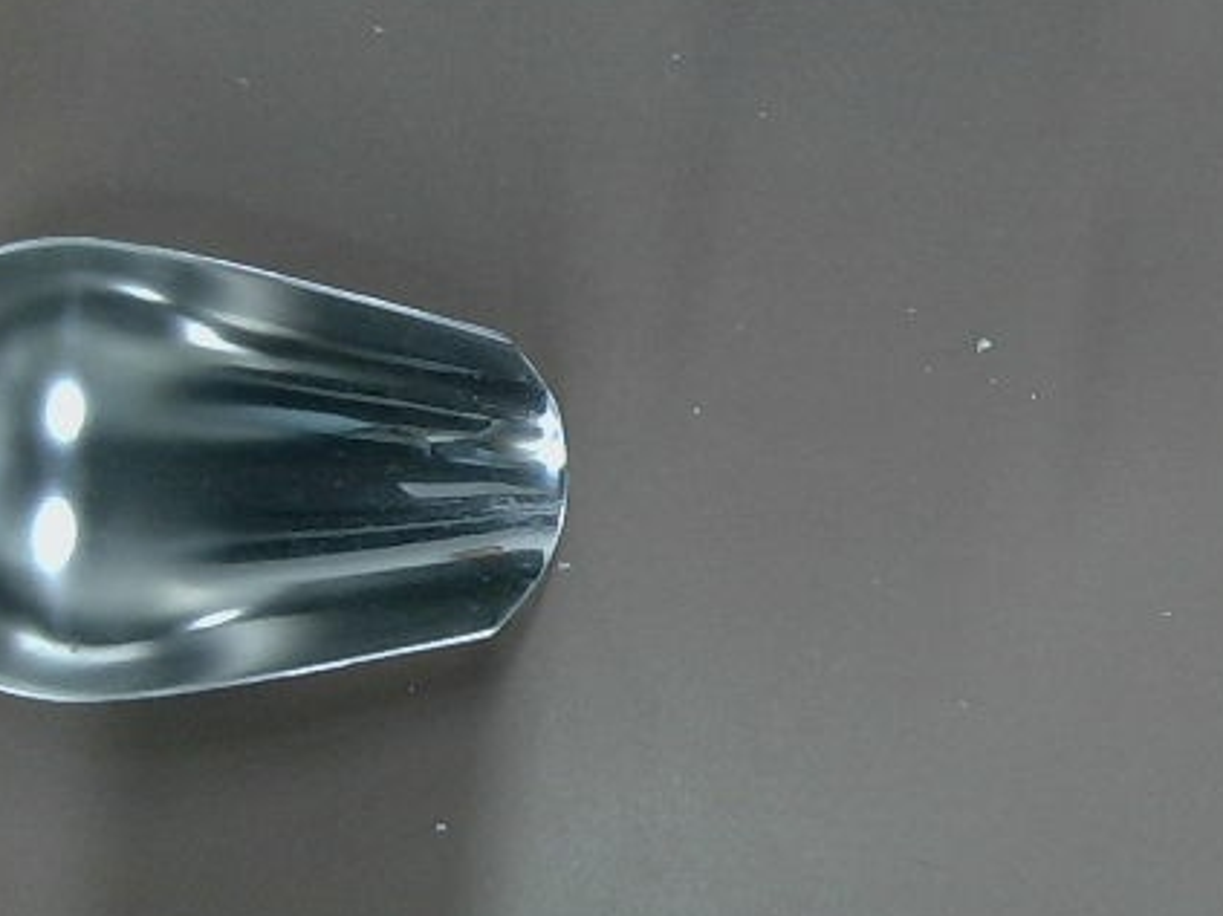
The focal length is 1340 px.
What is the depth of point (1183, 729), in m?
0.332
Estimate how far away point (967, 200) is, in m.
0.319
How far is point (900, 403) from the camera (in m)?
0.323
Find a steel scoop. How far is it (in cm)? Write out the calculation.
Pixel: (140, 472)
Opposite edges: (198, 258), (198, 689)
Apparent size = 689 - 258 = 431 px
Actual size ≈ 9.7 cm
Distance = focal length * actual size / apparent size = 1340 * 9.7 / 431 = 30.2 cm
